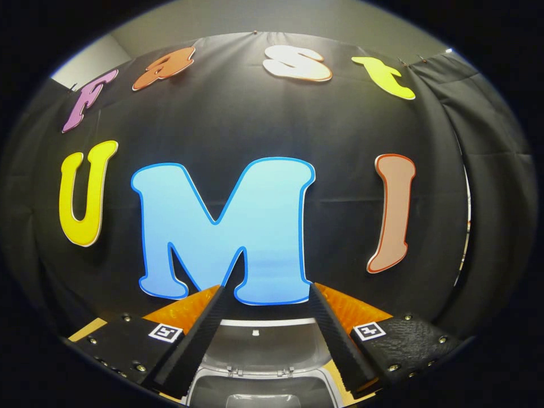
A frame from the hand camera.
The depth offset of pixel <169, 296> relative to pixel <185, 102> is -4 cm.
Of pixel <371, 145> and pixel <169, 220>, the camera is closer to pixel <169, 220>.
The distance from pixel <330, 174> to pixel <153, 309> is 51 cm.
